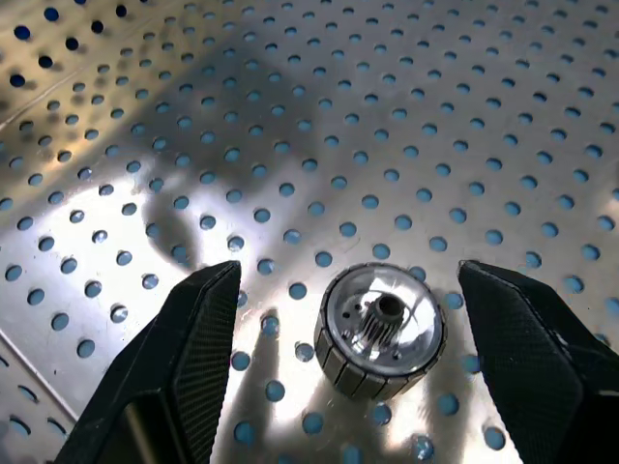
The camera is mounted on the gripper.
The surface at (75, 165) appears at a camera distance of 0.164 meters.
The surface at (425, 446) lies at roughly 0.113 meters from the camera.
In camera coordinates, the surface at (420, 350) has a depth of 0.100 meters.
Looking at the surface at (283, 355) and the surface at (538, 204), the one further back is the surface at (538, 204).
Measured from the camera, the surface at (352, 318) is 0.106 meters away.
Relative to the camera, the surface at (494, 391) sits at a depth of 0.085 meters.
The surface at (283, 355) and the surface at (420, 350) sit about 0.046 meters from each other.
